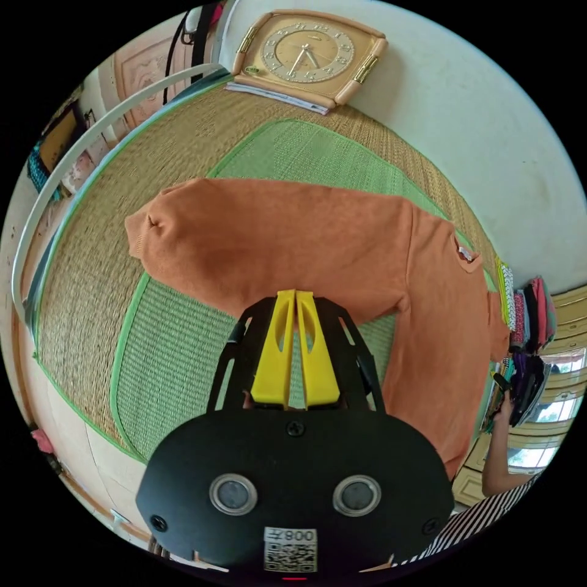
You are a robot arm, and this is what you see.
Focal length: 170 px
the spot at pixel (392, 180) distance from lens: 13.3in.
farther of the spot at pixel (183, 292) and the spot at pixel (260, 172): The spot at pixel (260, 172).
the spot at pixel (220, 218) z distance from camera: 8.4in.
